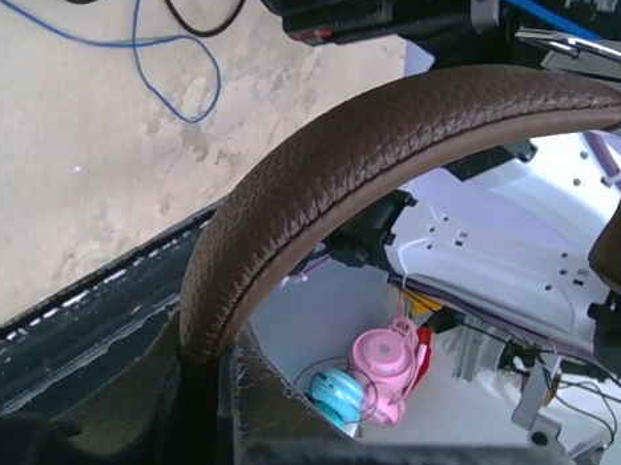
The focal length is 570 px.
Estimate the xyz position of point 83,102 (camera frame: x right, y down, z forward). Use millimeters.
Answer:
(-175, -100, 419)

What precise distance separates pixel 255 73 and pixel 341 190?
49.8cm

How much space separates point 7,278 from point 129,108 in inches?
6.56

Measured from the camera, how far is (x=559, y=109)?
0.355 ft

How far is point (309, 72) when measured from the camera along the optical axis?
0.643m

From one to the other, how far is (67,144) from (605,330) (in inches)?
17.40

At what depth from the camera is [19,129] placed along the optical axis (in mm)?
384

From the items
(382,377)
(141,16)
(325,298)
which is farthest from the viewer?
(382,377)

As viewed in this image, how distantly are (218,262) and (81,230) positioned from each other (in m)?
0.394

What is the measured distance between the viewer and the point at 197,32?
19.28 inches

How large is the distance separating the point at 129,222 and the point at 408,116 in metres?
0.433

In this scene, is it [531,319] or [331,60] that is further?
[331,60]

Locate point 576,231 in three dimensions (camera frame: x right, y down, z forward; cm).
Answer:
(17.4, -0.1, 39.8)

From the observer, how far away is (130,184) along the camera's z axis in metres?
0.484

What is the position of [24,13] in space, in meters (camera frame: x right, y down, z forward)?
(-0.192, -0.147, 0.360)

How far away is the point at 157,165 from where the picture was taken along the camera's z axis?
0.502 metres

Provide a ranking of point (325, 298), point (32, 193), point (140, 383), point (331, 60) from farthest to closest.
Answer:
point (325, 298) → point (331, 60) → point (32, 193) → point (140, 383)

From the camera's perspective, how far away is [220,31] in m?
0.509

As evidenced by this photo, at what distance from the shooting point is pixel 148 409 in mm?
80

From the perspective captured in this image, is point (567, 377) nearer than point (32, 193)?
No

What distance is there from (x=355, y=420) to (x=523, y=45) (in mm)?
688

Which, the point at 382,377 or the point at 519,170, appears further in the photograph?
the point at 382,377

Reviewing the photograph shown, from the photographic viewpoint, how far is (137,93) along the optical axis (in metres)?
0.460
